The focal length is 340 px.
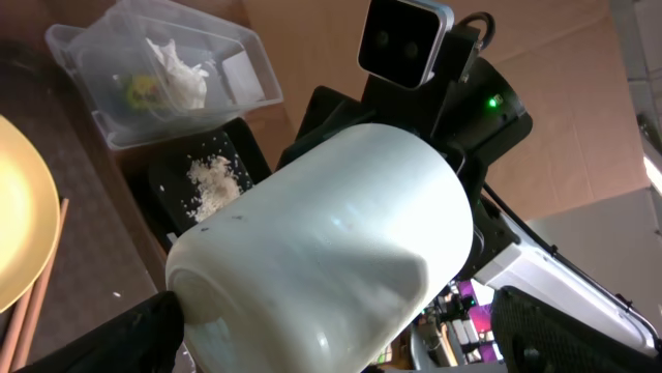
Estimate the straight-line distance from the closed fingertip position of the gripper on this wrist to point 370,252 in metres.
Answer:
0.02

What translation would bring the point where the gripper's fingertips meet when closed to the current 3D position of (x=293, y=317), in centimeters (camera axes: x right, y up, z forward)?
(-0.9, 0.3, -1.6)

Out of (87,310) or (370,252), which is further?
(87,310)

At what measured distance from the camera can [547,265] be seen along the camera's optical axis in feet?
0.93

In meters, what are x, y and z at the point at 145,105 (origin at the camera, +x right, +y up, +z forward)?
(-0.230, 0.100, 0.407)

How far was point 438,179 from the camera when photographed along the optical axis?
11.9 cm

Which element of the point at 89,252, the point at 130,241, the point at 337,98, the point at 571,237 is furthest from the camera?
the point at 571,237

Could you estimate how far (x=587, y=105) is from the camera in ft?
2.46

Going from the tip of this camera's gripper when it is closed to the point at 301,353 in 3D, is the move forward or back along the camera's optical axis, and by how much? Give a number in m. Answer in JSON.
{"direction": "back", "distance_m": 0.018}

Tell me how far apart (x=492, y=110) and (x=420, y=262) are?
16.8 centimetres

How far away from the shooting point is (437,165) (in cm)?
12.2

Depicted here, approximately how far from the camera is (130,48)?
0.40 metres

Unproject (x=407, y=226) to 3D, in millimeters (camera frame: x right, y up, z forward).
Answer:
(23, -12, 105)

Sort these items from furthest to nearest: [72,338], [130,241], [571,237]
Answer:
[571,237], [130,241], [72,338]

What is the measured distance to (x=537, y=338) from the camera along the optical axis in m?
0.07

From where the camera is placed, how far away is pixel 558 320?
71 mm

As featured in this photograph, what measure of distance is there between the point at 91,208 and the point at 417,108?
0.32 meters

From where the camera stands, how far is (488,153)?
249 millimetres

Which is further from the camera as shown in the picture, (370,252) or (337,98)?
(337,98)

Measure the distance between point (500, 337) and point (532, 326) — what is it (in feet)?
0.06

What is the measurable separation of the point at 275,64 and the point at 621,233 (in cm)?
352.0

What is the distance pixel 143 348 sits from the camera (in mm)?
77

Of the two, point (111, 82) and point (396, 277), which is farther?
point (111, 82)

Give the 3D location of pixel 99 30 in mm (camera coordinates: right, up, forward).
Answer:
(-258, 173, 366)

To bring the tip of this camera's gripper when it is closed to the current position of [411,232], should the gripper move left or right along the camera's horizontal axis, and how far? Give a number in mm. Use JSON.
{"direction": "right", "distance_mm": 25}

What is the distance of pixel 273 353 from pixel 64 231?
0.32m

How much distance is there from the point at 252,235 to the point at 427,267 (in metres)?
0.06
